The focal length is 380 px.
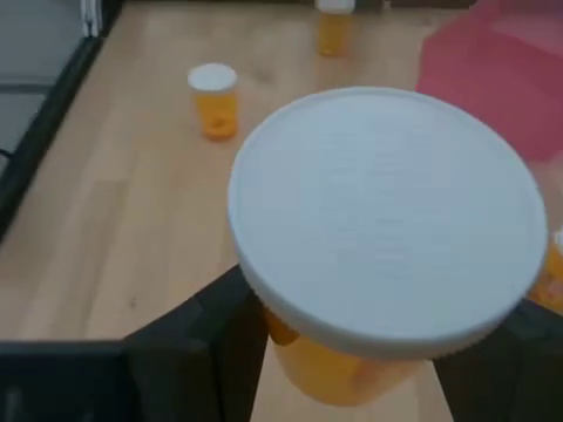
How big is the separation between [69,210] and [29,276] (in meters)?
0.07

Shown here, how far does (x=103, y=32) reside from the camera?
1.778ft

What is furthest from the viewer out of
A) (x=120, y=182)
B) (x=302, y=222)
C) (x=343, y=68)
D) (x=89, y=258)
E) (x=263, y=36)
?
(x=263, y=36)

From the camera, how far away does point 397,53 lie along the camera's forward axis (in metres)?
0.55

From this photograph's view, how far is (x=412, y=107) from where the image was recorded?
68 millimetres

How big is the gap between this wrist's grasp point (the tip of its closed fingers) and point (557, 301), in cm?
26.2

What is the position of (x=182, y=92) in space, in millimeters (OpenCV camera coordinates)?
(-120, -145, 466)

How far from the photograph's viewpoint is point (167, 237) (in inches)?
13.14

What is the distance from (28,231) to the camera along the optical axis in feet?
1.09

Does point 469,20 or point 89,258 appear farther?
point 469,20

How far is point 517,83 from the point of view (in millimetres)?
487

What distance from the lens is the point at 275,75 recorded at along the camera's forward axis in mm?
497

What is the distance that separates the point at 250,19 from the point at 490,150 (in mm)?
610

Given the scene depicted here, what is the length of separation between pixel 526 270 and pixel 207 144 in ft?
1.26

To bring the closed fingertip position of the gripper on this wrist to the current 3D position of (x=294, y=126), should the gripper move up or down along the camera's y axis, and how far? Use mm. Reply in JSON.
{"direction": "up", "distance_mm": 33}

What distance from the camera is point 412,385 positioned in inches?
10.34

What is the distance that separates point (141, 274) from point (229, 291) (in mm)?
255

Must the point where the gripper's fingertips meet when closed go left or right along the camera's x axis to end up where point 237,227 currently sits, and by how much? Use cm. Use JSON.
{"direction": "left", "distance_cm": 2.2}

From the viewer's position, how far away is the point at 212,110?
0.37m

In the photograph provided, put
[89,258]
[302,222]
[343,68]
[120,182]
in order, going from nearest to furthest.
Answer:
[302,222] < [89,258] < [120,182] < [343,68]

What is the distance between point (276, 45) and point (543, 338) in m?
0.56

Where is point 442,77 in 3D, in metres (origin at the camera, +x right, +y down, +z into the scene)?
(0.178, -0.146, 0.407)

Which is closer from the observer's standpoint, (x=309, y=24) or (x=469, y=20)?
(x=469, y=20)

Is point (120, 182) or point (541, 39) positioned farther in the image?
point (541, 39)

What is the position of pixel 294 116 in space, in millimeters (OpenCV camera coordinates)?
(2, -16, 66)

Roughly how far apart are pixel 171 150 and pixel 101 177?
72 millimetres

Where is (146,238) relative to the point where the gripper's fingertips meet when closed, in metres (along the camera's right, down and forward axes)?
(-0.132, 0.005, 0.223)
